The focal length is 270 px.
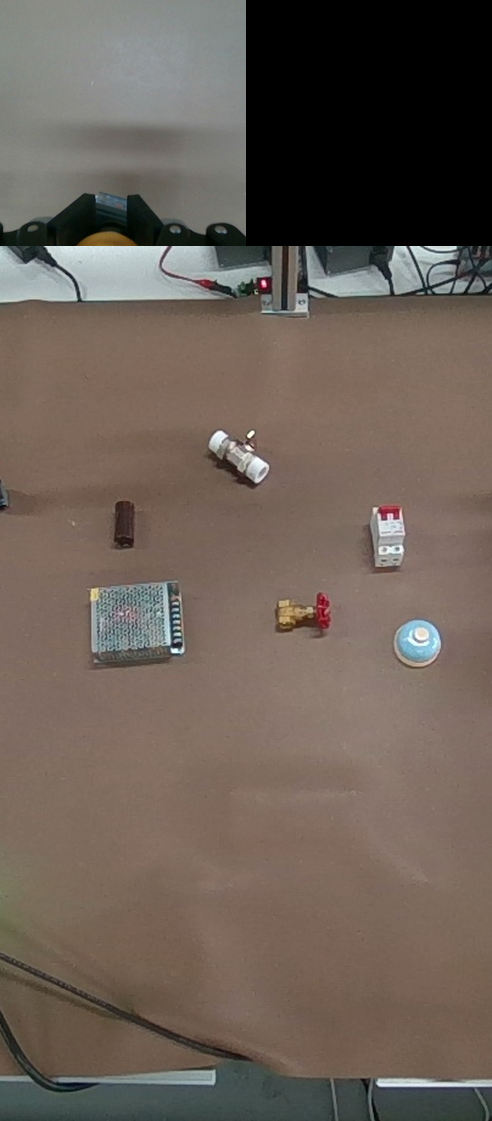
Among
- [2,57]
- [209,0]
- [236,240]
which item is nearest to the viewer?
[236,240]

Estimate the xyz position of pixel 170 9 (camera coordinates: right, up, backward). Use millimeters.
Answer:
(56, 134, -303)

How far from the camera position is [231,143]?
12.36 inches

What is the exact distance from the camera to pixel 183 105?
31.4 centimetres

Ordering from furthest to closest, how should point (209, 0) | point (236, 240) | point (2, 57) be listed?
point (2, 57), point (209, 0), point (236, 240)

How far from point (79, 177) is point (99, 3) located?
21.2cm

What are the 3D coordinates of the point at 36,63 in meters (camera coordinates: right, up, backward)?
(-0.106, 0.073, -0.324)

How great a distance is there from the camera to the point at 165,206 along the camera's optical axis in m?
0.33

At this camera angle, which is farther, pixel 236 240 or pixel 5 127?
pixel 5 127

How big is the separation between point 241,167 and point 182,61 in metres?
0.14

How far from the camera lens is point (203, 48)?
30.5 centimetres

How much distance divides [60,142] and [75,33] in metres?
0.13

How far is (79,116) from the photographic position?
32.7 centimetres

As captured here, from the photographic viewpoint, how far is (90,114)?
0.33 m

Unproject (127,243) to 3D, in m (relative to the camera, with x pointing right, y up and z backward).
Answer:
(0.002, -0.057, -0.127)

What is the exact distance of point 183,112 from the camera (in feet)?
1.03

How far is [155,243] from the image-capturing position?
0.11 metres

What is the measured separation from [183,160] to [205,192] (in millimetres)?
48

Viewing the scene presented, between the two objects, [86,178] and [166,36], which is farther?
[86,178]

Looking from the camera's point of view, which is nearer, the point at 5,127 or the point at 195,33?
the point at 195,33

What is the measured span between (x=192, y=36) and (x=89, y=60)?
0.13m

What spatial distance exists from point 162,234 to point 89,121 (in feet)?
0.75

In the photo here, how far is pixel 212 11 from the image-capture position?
30.0 cm
